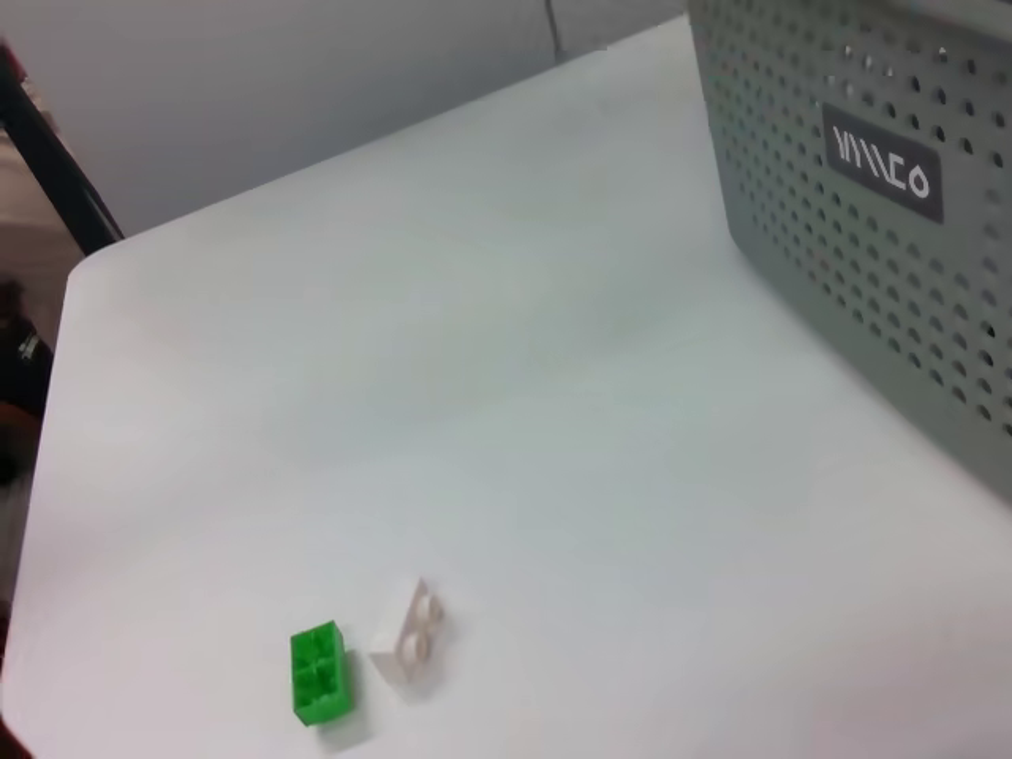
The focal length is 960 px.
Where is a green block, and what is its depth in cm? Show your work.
Pixel: (321, 679)
Opposite edges: (310, 630), (327, 720)
Apparent size = sqrt((327 - 310)^2 + (720 - 630)^2) = 92 px
Actual size: about 3.1 cm
Depth = focal length * actual size / apparent size = 960 * 3.1 / 92 = 32.3 cm
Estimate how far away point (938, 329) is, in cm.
29.2
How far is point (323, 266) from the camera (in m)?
0.566
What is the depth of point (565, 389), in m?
0.413
